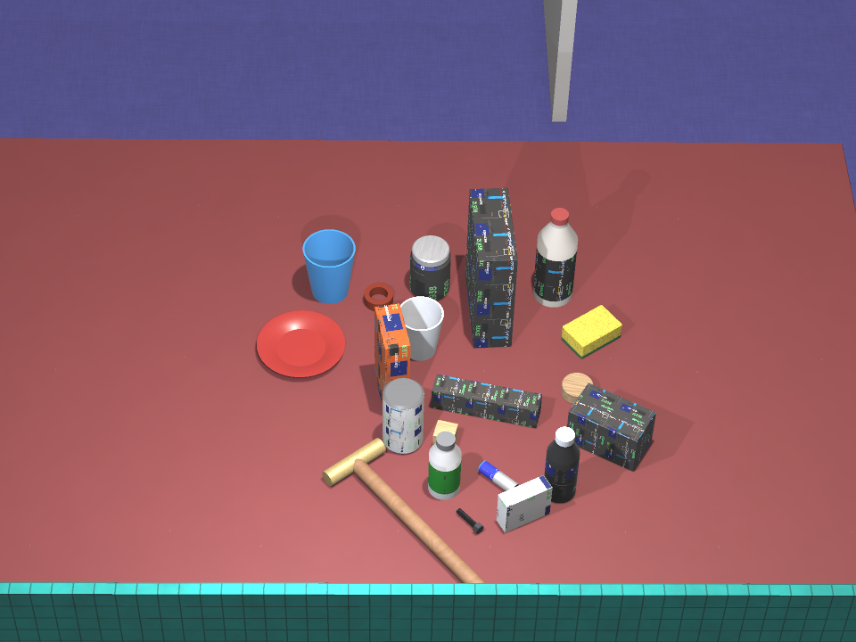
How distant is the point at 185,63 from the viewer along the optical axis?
16.850 feet

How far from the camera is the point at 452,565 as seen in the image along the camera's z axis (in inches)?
126.60

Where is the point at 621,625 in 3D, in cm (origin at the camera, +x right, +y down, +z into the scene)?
(28.4, 44.8, 306.1)

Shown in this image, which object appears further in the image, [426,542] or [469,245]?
[469,245]

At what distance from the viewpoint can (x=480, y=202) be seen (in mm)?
3464

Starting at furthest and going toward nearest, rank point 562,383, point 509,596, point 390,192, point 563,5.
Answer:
1. point 563,5
2. point 390,192
3. point 562,383
4. point 509,596

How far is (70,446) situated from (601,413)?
86.2 centimetres

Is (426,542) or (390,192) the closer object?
(426,542)

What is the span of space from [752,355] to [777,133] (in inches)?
62.34

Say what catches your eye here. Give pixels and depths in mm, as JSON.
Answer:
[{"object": "cup", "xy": [423, 325], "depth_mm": 3531}]

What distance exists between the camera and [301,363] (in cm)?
350.3

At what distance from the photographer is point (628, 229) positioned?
3730 mm

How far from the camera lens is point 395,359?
10.928 feet

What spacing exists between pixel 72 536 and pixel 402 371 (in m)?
0.584

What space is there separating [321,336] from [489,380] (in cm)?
29.8

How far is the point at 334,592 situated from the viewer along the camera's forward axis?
299.5 cm

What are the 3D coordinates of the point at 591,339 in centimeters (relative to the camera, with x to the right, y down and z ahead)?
(27.6, 3.1, 351.0)

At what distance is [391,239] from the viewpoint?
3.704m
